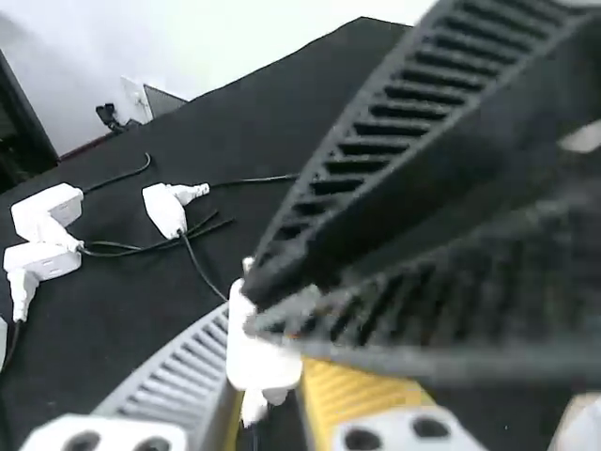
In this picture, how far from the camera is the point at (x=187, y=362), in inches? roughly 3.6 in
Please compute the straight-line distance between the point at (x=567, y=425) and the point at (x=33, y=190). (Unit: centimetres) roughly 49.1 cm
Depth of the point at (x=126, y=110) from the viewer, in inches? roughly 56.9 in
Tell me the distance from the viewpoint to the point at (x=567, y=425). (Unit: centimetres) roughly 23.2 cm
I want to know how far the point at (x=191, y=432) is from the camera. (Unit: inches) roughly 3.0 in
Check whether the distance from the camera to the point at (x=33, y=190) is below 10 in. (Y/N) N
